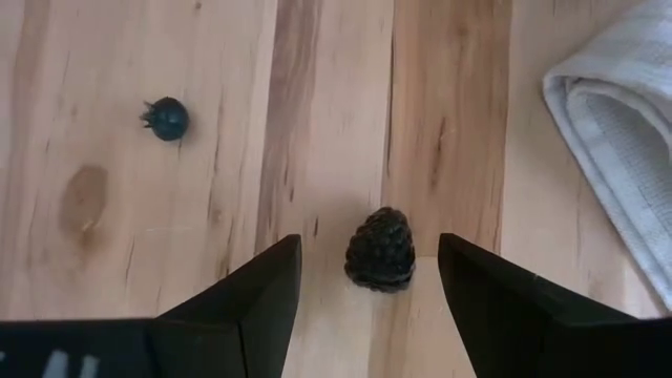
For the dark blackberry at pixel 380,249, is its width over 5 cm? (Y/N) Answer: N
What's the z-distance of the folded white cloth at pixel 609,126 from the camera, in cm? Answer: 11.2
